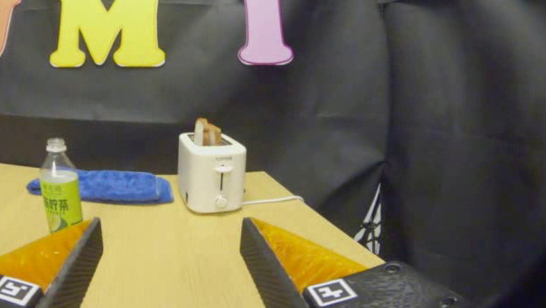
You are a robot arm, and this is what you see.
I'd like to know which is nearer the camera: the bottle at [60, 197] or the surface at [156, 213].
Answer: The bottle at [60, 197].
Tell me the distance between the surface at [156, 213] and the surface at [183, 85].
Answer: 0.40 metres.
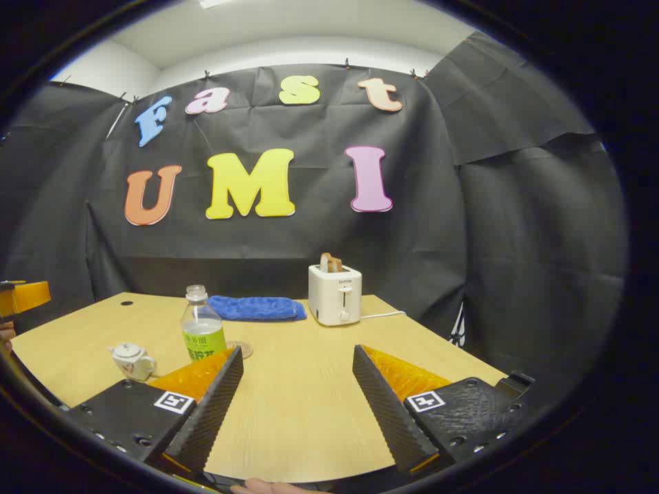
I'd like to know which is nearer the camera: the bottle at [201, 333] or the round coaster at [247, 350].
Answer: The bottle.
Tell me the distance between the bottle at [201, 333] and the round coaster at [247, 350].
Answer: 0.22 metres.
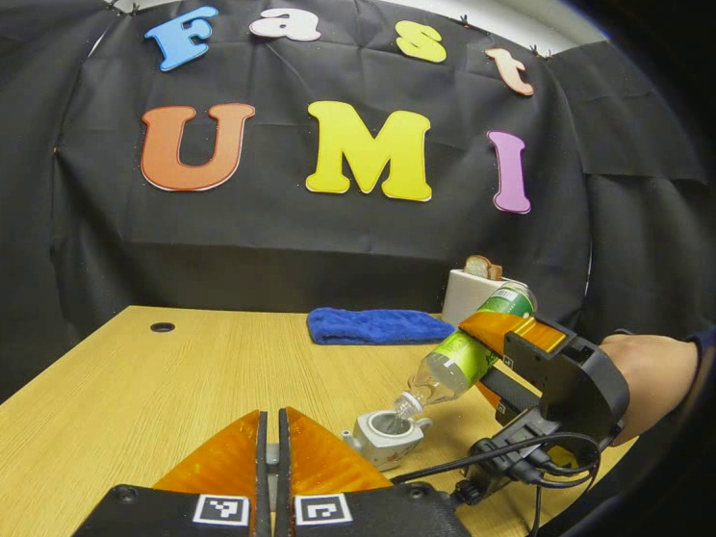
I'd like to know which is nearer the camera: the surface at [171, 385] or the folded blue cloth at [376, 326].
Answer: The surface at [171, 385].
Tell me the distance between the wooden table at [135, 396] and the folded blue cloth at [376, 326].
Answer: 0.47 metres.
